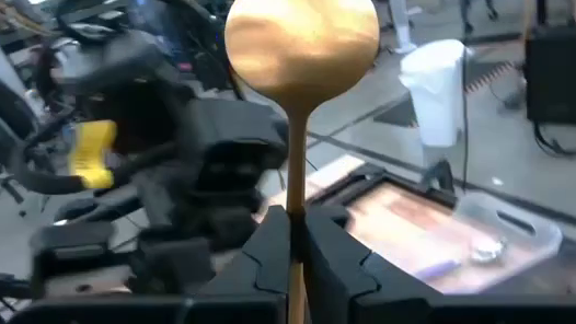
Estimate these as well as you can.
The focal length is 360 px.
What's the depth to the gold spoon located at (301, 26), in centimetres? Digits only. -> 8.9
How do the surface at (532, 136) and the surface at (200, 137) compare, which is closer to the camera? -> surface at (200, 137)
What depth would a depth sensor at the camera report for the surface at (500, 12), in centimetres? Digits only. -> 481.8
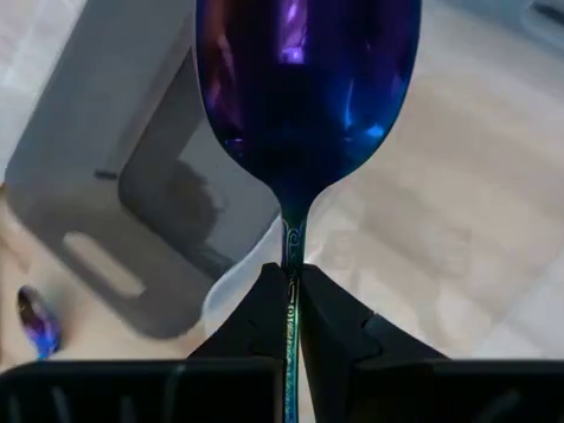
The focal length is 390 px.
What's the depth to the purple-bowled spoon located at (301, 106), in centimetres? Digits only. -> 8.5
How do the surface at (296, 261) and the surface at (93, 209) compare, which is closer to the camera? -> surface at (296, 261)
What depth would a depth sensor at the camera report for the surface at (146, 295), in centimetres? Digits only. -> 20.6
